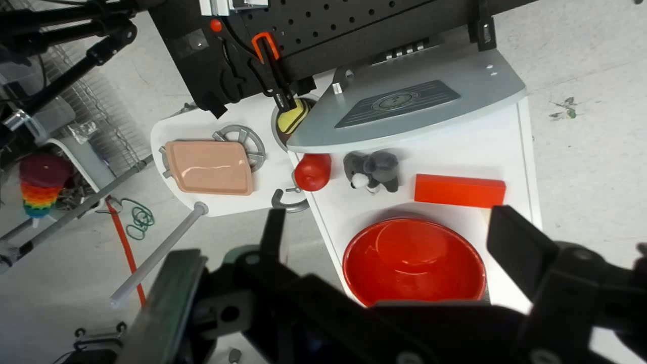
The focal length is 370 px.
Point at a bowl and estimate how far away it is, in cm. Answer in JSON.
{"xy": [414, 262], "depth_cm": 48.0}
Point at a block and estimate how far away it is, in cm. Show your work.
Location: (460, 190)
Edges: (414, 187), (504, 195)
Span in pixels = sqrt((504 - 414)^2 + (195 - 187)^2) = 90 px
Actual span: about 9.2 cm
Depth = focal length * actual span / span in pixels = 370 * 9.2 / 90 = 37.8 cm
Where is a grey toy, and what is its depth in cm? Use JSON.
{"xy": [380, 166], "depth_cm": 38.6}
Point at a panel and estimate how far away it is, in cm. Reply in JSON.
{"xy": [404, 103], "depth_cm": 40.8}
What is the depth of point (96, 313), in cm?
236.6
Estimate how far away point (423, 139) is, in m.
0.397
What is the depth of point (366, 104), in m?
0.455
